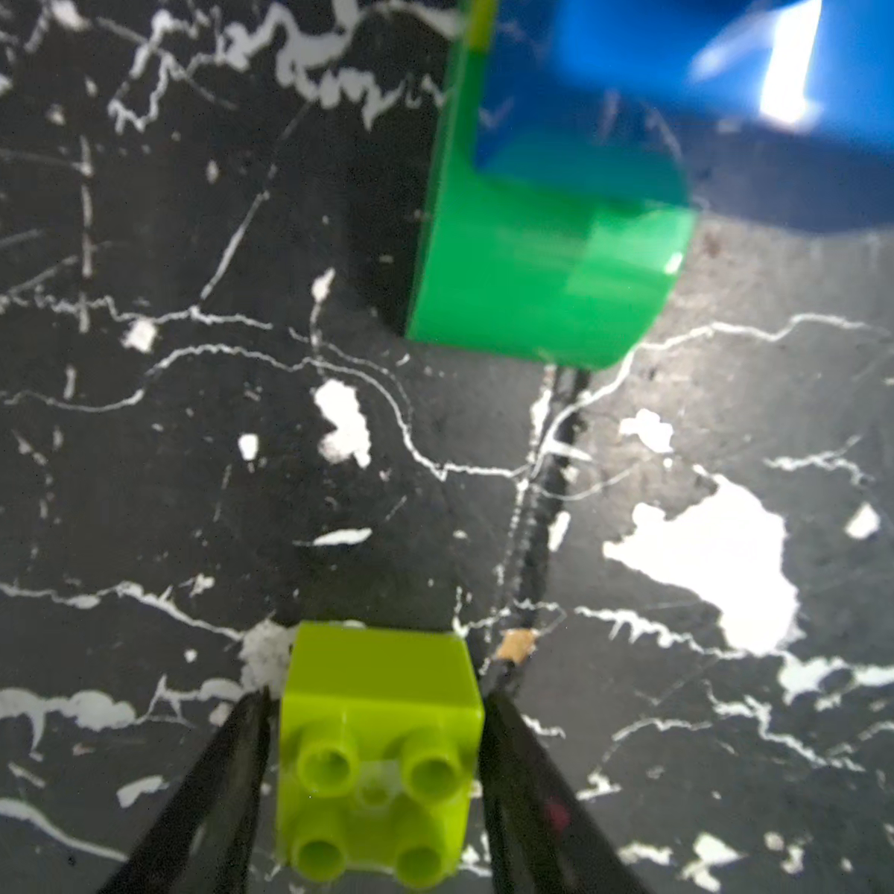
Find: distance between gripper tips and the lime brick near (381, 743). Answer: Roughly 1.7 cm.
